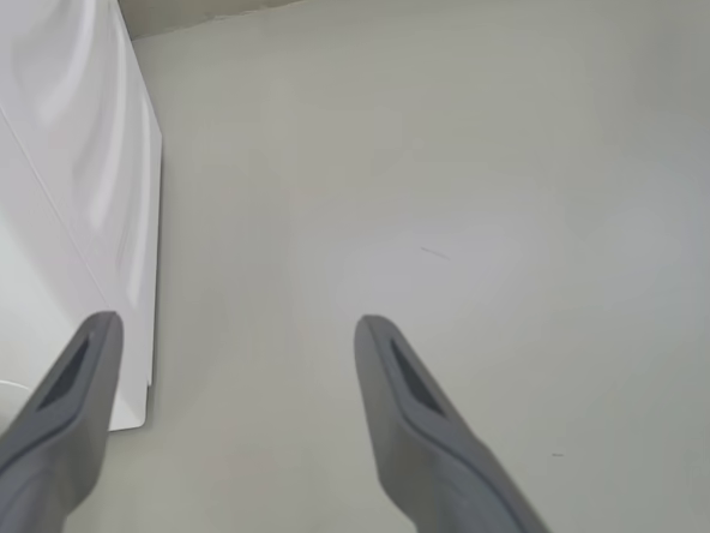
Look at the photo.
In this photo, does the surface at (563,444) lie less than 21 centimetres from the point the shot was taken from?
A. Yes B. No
B.
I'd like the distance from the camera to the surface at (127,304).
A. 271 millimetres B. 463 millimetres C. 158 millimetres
B.
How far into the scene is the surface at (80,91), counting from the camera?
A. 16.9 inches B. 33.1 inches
A.
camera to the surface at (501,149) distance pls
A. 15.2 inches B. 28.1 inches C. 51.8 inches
B.
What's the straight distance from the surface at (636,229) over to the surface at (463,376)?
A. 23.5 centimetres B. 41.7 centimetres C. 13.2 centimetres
A.
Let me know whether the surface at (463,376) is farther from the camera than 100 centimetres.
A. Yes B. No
B.
